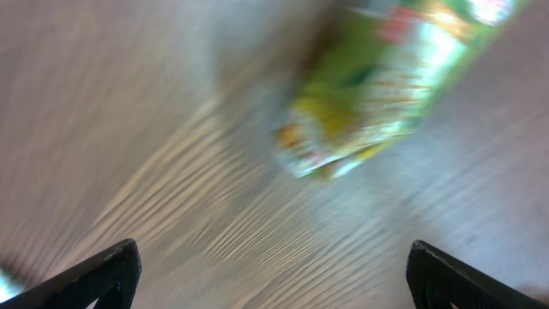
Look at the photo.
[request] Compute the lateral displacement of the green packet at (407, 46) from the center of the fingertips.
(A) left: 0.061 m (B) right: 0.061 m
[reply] (B) right: 0.061 m
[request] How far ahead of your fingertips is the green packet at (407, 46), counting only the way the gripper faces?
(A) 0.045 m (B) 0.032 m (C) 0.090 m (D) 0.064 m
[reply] (D) 0.064 m
